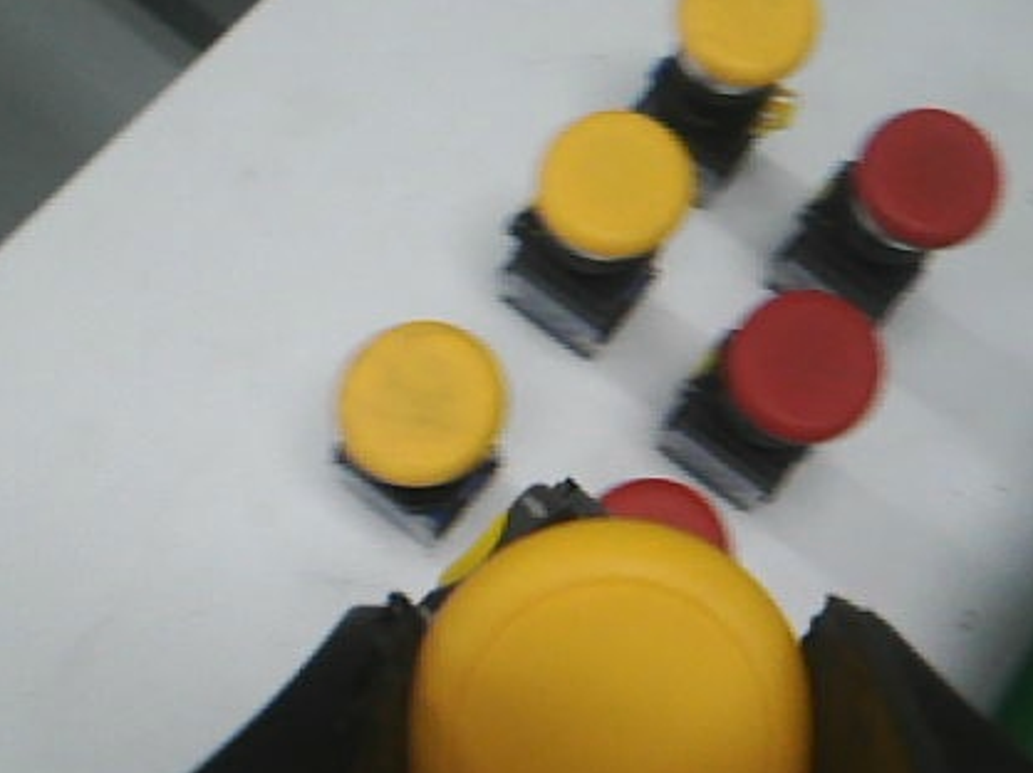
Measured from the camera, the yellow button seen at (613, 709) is 0.113m away.
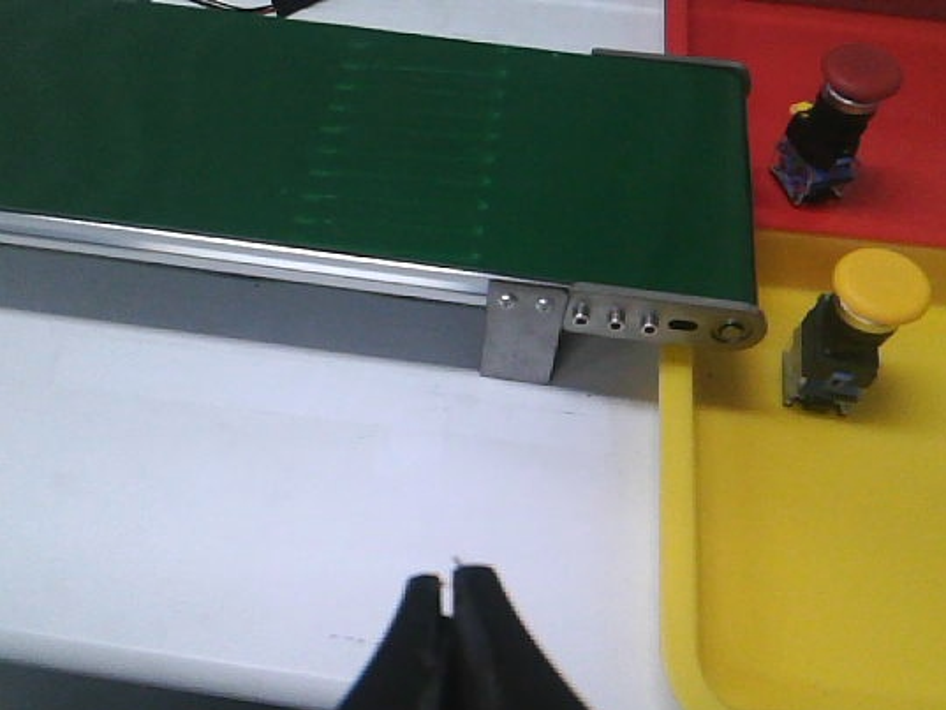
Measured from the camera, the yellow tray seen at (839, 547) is 0.366m away.
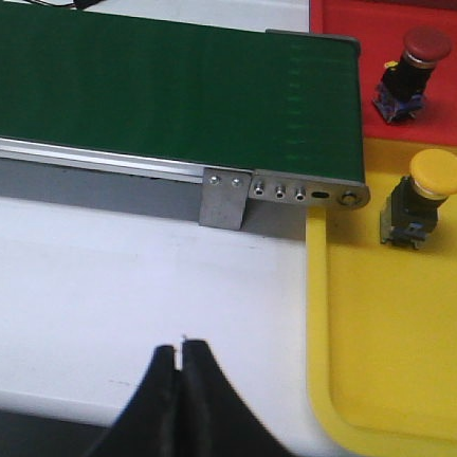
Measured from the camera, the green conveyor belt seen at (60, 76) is 0.399m away.
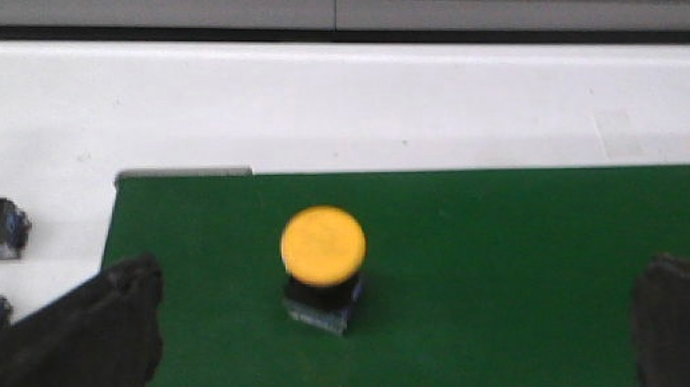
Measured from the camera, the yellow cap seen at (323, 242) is 0.304m away.
